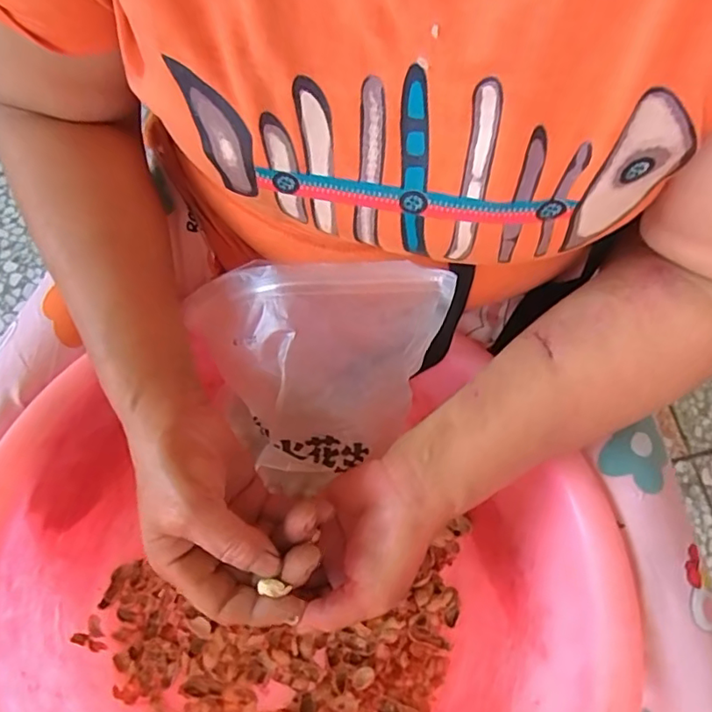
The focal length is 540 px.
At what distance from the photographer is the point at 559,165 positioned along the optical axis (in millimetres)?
237

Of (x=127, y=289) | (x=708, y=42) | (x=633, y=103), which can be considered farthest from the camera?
(x=127, y=289)

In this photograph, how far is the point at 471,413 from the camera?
1.085ft

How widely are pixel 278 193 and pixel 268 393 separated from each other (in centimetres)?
12.4

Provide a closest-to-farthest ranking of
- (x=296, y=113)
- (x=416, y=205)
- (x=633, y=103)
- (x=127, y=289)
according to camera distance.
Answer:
(x=633, y=103) → (x=296, y=113) → (x=416, y=205) → (x=127, y=289)

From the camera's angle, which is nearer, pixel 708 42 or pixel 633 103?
pixel 708 42

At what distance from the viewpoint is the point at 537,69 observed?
0.199m

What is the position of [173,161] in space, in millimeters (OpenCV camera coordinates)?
(-138, -146, 400)

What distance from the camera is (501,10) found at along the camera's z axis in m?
0.186

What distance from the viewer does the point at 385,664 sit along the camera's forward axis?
0.372m

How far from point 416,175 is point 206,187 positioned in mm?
173

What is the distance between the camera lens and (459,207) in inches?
10.26

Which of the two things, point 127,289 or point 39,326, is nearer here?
point 127,289

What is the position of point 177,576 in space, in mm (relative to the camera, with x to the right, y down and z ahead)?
(-94, 116, 279)

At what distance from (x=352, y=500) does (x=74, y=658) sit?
0.201 meters

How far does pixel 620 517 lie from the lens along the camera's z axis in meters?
0.336

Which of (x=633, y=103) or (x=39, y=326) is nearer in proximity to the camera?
(x=633, y=103)

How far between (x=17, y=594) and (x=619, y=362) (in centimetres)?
36.3

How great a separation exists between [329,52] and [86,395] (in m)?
0.253

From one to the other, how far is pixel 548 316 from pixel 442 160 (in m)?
0.147

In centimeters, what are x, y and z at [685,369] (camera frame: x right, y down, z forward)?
(17.8, 0.7, 31.1)

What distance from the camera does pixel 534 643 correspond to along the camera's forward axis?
34.5 centimetres

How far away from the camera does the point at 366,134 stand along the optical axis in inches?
9.56
